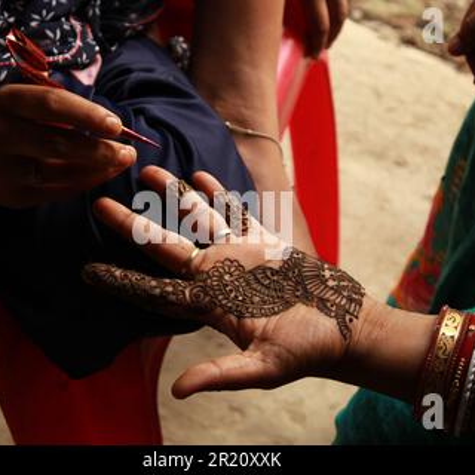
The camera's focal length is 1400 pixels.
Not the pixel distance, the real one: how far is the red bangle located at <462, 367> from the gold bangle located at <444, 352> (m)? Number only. 0.014
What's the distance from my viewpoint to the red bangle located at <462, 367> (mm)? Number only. 758
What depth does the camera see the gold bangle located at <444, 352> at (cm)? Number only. 76.6
